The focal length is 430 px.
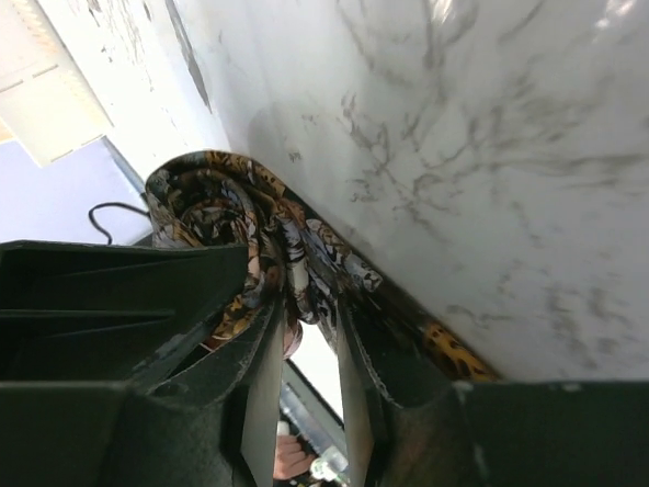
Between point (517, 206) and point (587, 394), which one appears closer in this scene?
point (587, 394)

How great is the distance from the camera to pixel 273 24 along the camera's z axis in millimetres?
90

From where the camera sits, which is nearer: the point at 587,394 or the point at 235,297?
the point at 587,394

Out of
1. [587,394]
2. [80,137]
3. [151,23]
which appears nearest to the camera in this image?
[587,394]

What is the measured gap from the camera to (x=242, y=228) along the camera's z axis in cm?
15.4

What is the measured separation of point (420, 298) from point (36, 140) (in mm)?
478

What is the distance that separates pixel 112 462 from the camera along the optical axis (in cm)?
3.5

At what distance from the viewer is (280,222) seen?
144 mm

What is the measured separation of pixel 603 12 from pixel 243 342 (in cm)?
8.8

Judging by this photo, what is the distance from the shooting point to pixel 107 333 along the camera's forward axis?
128mm

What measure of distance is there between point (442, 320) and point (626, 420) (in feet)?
0.242

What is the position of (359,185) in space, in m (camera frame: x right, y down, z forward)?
(0.008, -0.013, 0.101)

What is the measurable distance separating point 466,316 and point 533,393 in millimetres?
63

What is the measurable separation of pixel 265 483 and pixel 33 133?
0.464 metres

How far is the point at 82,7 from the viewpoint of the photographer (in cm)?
23.6

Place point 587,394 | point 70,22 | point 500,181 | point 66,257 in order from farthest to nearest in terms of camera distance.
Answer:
1. point 70,22
2. point 66,257
3. point 500,181
4. point 587,394

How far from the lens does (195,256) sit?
5.70 inches

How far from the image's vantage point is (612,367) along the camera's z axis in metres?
0.068

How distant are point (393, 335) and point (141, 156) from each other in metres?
0.383

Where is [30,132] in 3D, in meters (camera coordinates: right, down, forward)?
(-0.303, -0.114, 0.430)

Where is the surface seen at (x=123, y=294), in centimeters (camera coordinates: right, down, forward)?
(-6.5, 1.6, 13.5)

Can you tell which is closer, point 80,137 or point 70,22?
point 70,22

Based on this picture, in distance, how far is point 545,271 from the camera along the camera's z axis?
68mm
